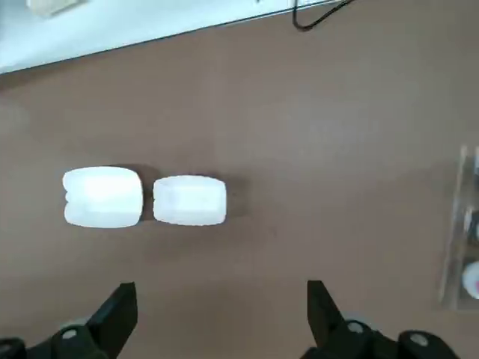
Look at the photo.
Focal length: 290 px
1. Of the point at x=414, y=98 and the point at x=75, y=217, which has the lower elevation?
the point at x=414, y=98
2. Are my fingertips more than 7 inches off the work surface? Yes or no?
yes
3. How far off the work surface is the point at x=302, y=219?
~0.0 inches
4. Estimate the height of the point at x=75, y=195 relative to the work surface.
~1.3 inches
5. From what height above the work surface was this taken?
~21.1 inches
